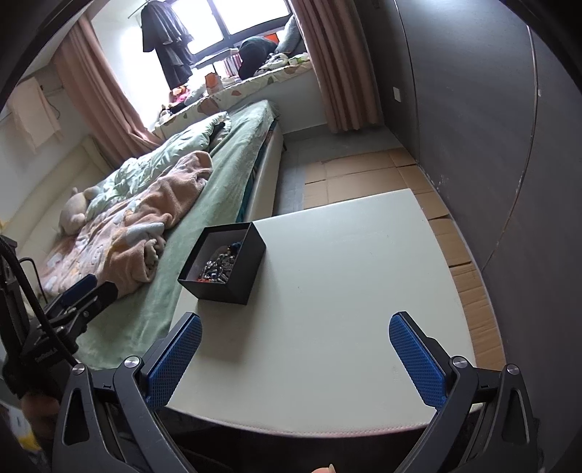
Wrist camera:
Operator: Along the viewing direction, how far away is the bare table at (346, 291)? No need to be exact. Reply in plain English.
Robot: The camera sees the bare table at (346, 291) at a depth of 28 cm.
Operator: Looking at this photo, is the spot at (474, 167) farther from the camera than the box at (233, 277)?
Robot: Yes
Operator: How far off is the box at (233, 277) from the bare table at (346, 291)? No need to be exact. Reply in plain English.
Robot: A straight line from the bare table at (346, 291) to the box at (233, 277) would be 15 cm long.
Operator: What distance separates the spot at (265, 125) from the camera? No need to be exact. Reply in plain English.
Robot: From the look of it, the spot at (265, 125) is 113 cm from the camera.
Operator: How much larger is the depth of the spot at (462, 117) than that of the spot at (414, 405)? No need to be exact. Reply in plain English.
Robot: The front-to-back separation from the spot at (414, 405) back to the spot at (462, 117) is 32 cm.
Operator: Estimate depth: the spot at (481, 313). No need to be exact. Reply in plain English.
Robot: The camera sees the spot at (481, 313) at a depth of 52 cm.
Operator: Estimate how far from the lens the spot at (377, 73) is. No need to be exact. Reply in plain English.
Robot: The spot at (377, 73) is at a depth of 114 cm.
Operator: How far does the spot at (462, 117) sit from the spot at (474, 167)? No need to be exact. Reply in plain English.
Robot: A string stretched from the spot at (474, 167) to the spot at (462, 117) would measure 18 cm.
